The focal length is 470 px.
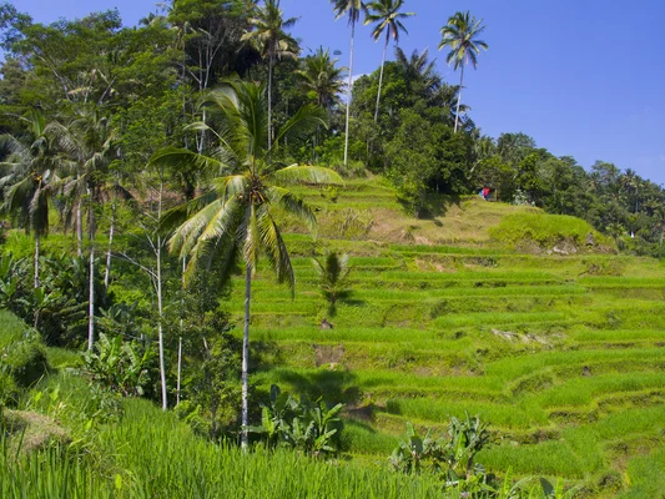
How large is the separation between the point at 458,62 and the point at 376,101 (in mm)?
7249

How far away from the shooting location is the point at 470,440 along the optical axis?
10448 mm

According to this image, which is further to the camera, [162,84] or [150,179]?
[162,84]

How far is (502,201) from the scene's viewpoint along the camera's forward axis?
122 ft

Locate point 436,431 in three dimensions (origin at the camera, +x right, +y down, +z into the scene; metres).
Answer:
(2.72, 4.76, 12.30)

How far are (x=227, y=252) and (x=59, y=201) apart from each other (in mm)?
12091

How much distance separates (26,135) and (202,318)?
29078 mm

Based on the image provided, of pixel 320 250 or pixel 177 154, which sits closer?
pixel 177 154

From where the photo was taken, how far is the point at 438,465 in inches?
401

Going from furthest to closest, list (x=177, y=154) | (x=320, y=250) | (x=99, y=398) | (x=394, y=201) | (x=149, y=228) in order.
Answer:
(x=394, y=201) > (x=320, y=250) > (x=149, y=228) > (x=177, y=154) > (x=99, y=398)

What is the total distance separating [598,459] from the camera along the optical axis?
36.4 feet

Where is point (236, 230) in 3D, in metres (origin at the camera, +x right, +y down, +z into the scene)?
(-2.18, -0.44, 10.80)

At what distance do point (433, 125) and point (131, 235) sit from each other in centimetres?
2676

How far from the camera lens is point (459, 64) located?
1501 inches

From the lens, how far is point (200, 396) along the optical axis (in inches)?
411

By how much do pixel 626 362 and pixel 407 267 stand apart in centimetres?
1098

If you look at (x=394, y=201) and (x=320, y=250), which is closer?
(x=320, y=250)

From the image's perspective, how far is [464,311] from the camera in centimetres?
1993

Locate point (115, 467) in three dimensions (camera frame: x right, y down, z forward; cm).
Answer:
(-177, 178, 392)

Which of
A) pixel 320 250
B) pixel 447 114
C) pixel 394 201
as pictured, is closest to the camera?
pixel 320 250

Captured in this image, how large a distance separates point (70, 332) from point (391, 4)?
31.6 m

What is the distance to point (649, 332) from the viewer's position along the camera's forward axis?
18.8 metres

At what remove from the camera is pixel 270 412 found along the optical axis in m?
11.6
